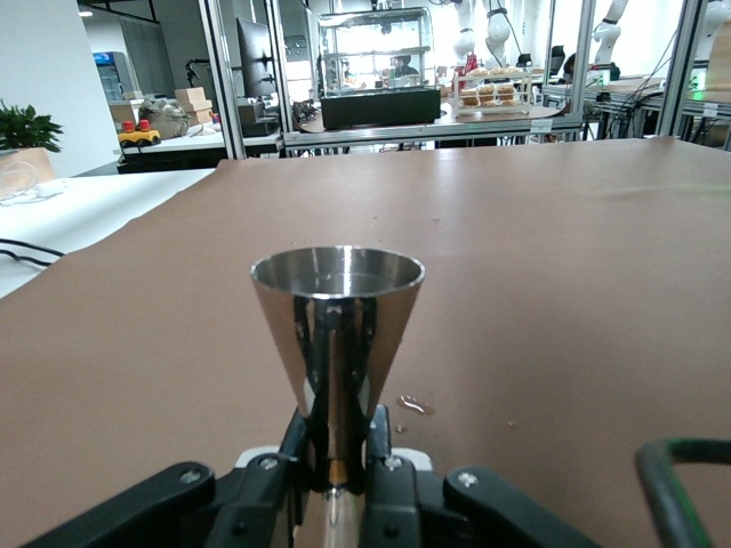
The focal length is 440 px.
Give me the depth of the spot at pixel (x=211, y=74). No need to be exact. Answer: 1.14 meters
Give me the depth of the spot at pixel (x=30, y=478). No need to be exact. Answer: 0.27 meters
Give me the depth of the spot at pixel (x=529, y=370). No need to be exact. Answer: 0.33 meters
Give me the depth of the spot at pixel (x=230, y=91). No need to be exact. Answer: 1.16 meters
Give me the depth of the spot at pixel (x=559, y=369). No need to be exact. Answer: 0.33 meters
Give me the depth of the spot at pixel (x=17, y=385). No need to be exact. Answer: 0.35 meters
